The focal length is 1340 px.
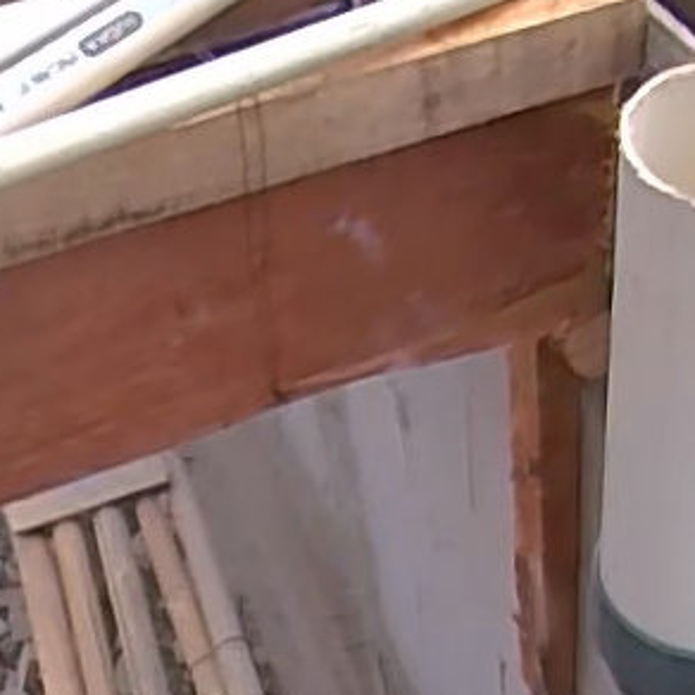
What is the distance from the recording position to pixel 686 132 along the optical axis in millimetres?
399

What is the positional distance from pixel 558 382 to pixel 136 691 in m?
1.617

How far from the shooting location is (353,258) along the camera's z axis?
82.0cm

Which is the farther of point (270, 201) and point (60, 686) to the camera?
point (60, 686)

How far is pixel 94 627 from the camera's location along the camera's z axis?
2.537 meters

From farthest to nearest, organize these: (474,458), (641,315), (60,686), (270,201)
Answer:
(60,686) > (474,458) > (270,201) > (641,315)

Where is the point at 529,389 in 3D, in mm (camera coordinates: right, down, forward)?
(140, 32, 1025)

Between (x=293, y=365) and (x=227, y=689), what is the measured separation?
1.595 meters

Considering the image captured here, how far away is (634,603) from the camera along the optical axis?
48.0 cm

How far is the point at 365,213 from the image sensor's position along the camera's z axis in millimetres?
788

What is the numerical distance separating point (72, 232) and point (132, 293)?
79 mm

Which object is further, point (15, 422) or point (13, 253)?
point (15, 422)

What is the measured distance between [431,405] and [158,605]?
1.027m

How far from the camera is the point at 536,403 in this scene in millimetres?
1028

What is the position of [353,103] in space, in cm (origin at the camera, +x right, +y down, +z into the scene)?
(0.3, -12.9, 71.2)

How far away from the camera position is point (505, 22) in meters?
0.720

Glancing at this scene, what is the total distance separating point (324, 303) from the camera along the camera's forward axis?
2.759 feet

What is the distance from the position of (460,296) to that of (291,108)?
0.232 metres

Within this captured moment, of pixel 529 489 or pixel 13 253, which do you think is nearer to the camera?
pixel 13 253

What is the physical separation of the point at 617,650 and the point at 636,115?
224 mm

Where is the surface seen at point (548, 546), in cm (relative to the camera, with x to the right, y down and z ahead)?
(17.6, 17.4, 117.0)

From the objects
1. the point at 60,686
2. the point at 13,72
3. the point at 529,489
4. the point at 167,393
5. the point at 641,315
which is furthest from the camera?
the point at 60,686

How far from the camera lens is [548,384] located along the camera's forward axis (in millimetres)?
992
